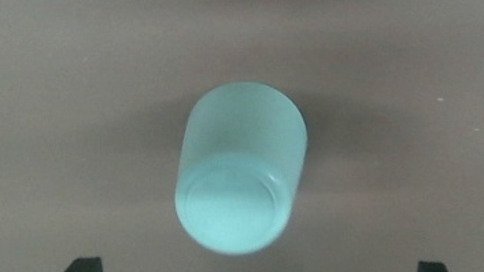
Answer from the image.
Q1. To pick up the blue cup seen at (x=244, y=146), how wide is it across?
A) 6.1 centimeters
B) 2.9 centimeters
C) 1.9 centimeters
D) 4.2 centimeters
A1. A)

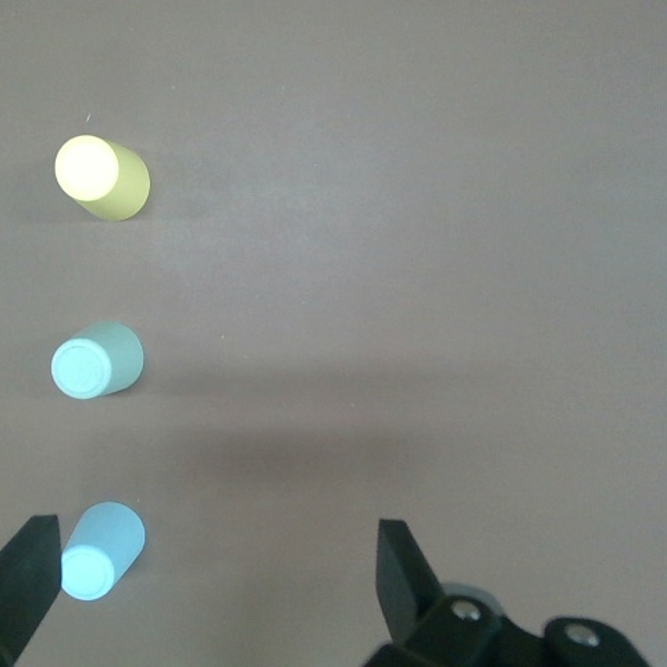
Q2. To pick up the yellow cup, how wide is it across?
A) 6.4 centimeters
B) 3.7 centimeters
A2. A)

